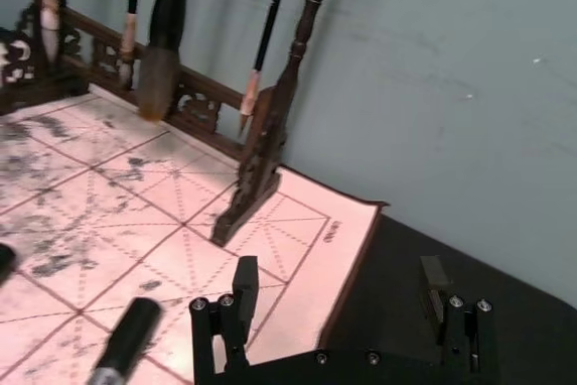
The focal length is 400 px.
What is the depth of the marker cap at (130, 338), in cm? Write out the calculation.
Actual size ~ 2.0 cm
Edges: (113, 329), (144, 346)
Apparent size = sqrt((144 - 113)**2 + (346 - 329)**2) = 35 px
Depth = focal length * actual size / apparent size = 400 * 2.0 / 35 = 22.9 cm
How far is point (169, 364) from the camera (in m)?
0.232
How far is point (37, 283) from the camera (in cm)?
24.7
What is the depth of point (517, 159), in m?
0.384
